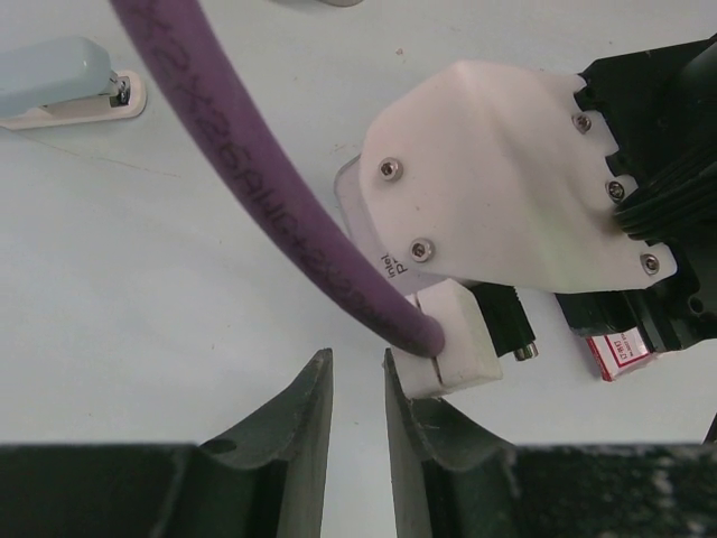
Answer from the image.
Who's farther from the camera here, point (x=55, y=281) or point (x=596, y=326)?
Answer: Point (x=55, y=281) is further away.
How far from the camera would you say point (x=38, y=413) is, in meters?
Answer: Depth: 0.282 metres.
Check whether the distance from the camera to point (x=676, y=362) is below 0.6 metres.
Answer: yes
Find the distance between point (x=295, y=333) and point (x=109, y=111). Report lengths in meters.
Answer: I get 0.187 metres.
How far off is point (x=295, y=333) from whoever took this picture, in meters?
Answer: About 0.267 metres.
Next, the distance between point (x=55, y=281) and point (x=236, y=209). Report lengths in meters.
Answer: Close to 0.133 metres.
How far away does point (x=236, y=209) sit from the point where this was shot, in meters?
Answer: Close to 0.275 metres.
